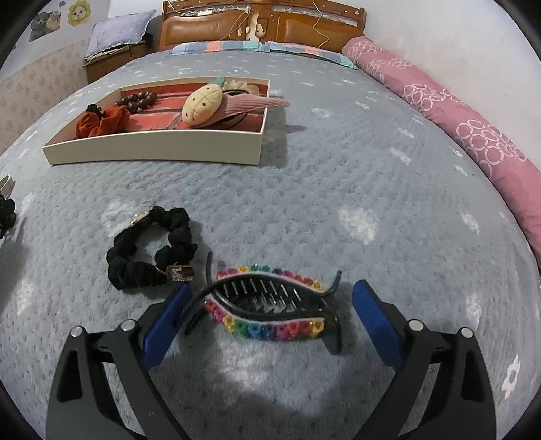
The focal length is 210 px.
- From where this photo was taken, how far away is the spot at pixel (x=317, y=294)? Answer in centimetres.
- 9.6 cm.
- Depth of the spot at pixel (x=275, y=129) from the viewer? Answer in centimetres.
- 24.4 cm.
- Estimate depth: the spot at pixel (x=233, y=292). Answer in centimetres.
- 10.5 cm.
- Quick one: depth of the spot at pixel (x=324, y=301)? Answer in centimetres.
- 9.4 cm.
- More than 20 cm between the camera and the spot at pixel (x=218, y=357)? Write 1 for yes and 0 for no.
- 0
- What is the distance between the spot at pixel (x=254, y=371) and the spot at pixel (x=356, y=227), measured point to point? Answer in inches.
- 4.9 in.
